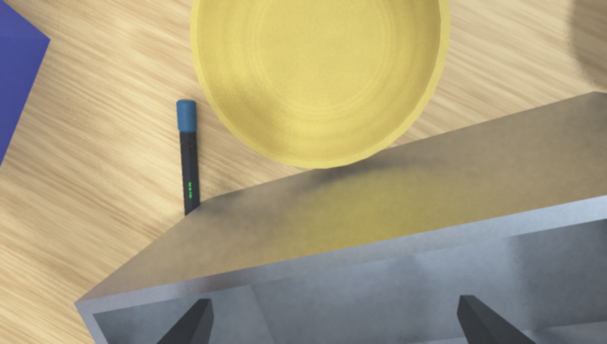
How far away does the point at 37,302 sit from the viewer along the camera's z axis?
0.24 metres

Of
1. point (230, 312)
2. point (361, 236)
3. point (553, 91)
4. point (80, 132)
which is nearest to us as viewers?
point (361, 236)

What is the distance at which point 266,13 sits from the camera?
15.2 centimetres

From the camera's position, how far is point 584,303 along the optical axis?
16.0 cm

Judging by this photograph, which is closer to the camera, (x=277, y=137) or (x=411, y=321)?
(x=277, y=137)

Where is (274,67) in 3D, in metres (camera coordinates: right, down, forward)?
(-0.013, -0.046, 0.158)

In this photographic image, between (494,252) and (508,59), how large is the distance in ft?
0.28

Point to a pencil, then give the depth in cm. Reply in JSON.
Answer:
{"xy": [188, 153], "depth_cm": 17.5}

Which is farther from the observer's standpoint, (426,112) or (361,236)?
(426,112)

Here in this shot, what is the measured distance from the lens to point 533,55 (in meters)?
0.14

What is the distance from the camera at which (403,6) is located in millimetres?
136

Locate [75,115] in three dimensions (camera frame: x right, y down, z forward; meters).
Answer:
(-0.123, -0.031, 0.193)

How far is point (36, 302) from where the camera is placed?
0.802 feet

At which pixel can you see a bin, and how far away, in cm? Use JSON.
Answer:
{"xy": [386, 221], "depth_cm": 8.9}

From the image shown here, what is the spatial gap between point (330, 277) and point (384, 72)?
0.342 ft

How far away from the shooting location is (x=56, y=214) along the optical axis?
0.22 metres

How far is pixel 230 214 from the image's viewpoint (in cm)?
14.4

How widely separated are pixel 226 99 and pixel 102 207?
113mm

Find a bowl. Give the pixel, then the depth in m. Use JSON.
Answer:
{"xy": [318, 72], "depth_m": 0.155}

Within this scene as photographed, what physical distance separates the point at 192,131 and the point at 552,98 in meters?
0.16
